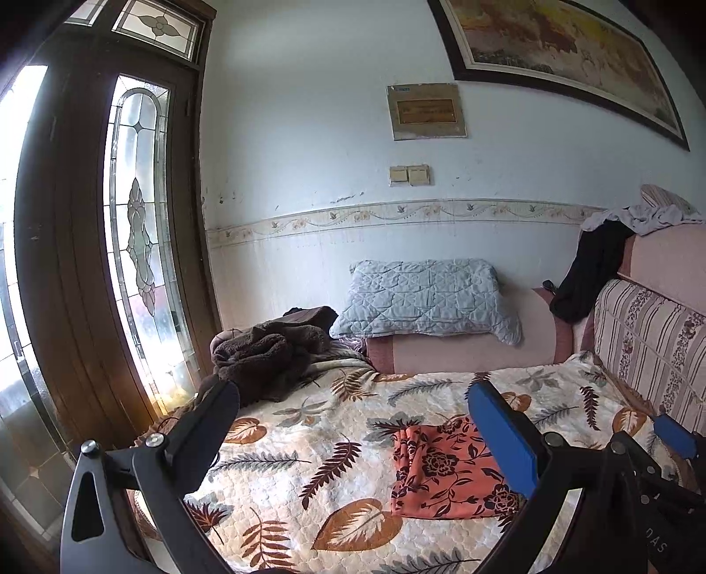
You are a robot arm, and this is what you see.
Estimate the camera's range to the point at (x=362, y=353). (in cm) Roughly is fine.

103 centimeters from the camera.

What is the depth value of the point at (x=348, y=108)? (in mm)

The depth is 1021 millimeters.

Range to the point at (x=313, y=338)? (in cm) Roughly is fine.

Around 98 centimeters.

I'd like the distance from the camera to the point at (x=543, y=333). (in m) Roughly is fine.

Maybe 0.81 meters.

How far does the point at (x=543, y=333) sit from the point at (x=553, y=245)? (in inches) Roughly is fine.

Estimated: 18 inches.

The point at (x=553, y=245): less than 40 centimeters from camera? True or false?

false

